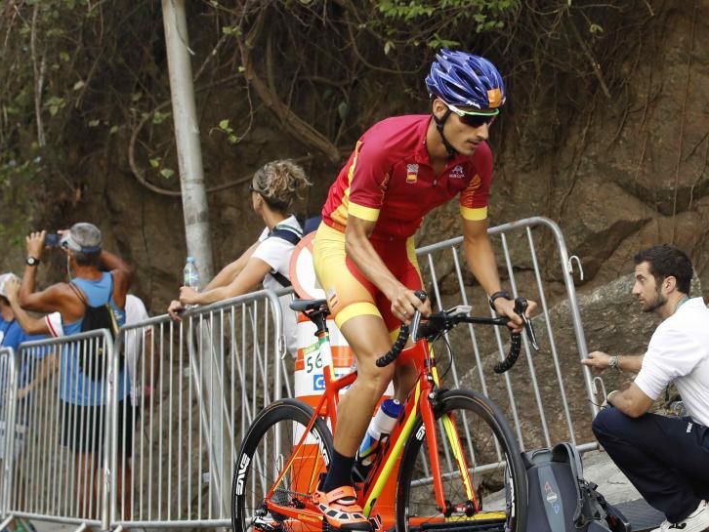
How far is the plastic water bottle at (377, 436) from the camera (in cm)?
472.3
